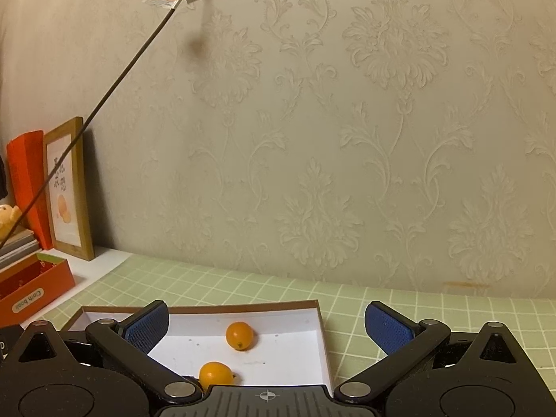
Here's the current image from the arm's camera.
Input: Would the stray orange fruit @ x=240, y=335 go between two walls 1.7 centimeters apart? Return a boolean.
Output: false
